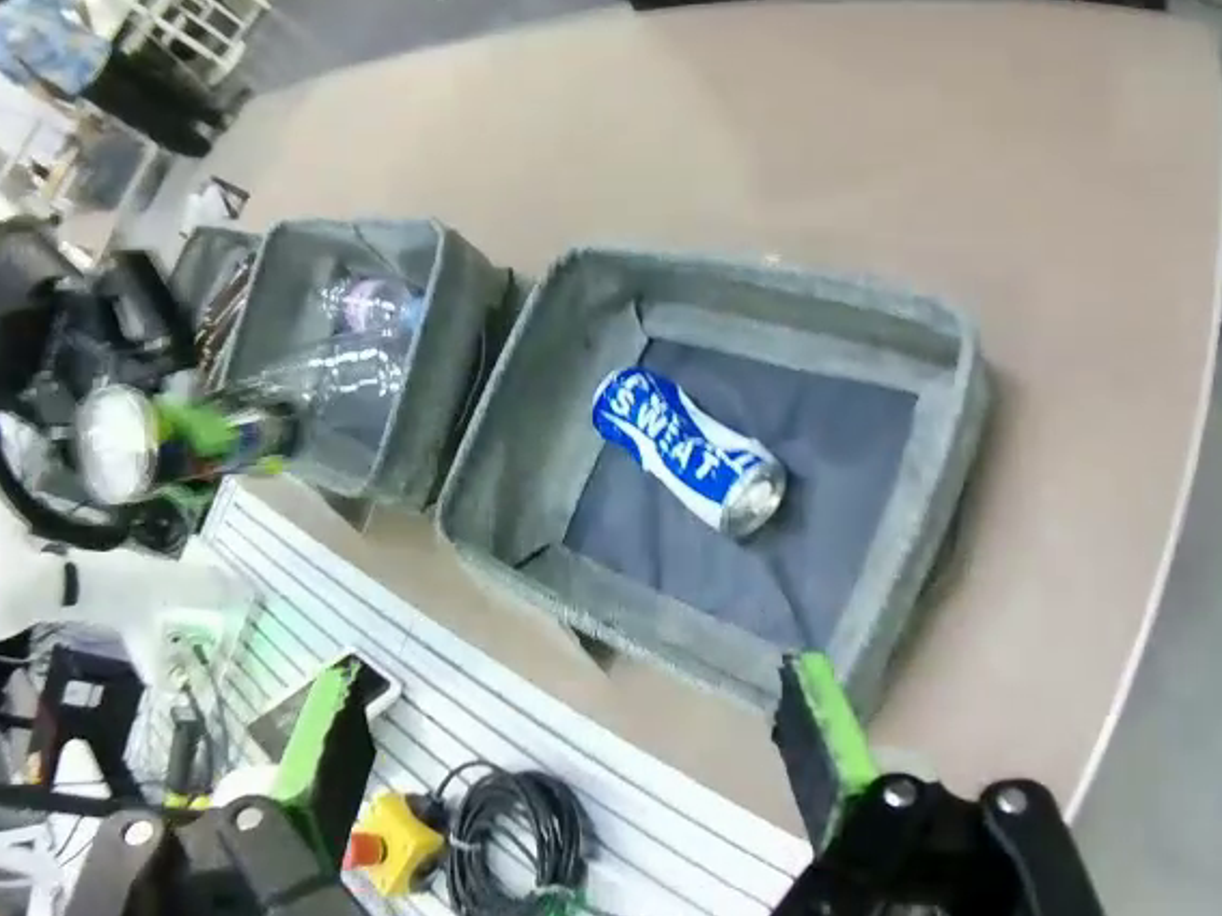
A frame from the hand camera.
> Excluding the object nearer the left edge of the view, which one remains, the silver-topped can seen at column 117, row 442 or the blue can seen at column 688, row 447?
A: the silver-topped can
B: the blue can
B
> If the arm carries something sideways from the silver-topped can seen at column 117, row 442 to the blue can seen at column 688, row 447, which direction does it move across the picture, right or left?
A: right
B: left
A
